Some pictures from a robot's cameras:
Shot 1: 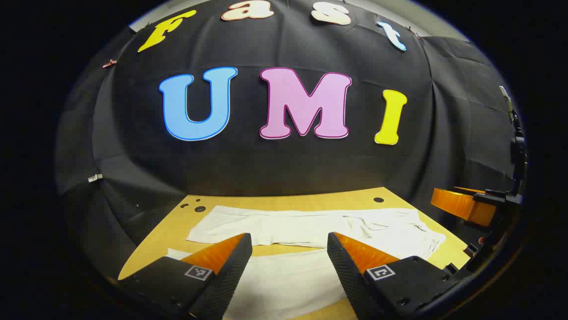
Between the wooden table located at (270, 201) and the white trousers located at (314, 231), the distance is 28.8 cm.
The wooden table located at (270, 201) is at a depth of 71.3 cm.
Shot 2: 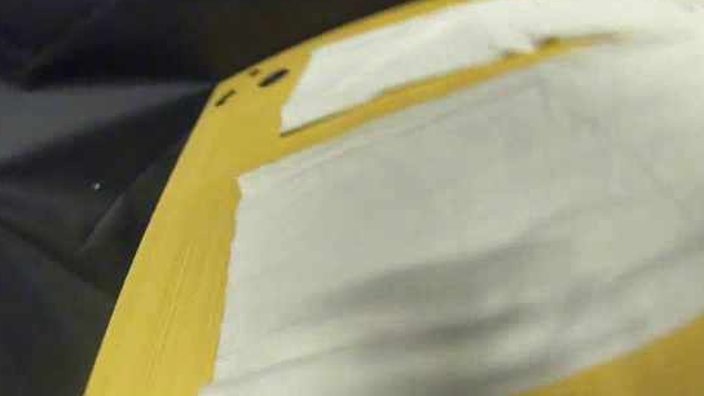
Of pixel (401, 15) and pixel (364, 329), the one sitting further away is pixel (401, 15).
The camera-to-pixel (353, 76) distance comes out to 49.5 cm.
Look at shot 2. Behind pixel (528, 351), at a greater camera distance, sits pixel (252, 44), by 52.8 cm.
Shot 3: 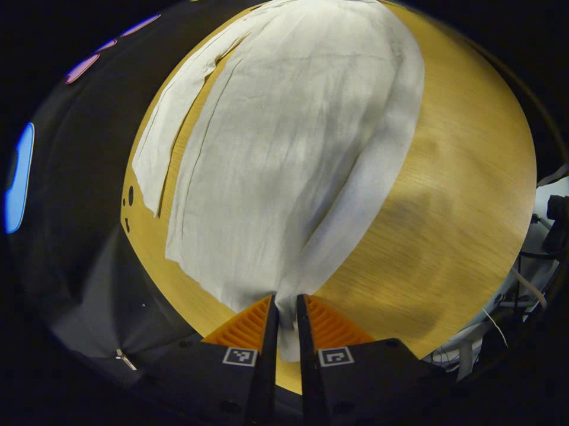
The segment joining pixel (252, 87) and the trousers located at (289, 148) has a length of 10.8 cm.
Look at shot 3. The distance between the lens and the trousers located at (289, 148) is 13.9 cm.
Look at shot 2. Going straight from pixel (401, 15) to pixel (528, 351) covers 62.2 cm.
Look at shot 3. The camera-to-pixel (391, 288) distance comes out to 10.2 cm.
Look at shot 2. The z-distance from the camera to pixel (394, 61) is 48.0 cm.
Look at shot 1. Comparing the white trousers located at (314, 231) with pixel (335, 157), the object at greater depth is pixel (335, 157).
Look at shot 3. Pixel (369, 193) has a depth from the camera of 10.8 cm.
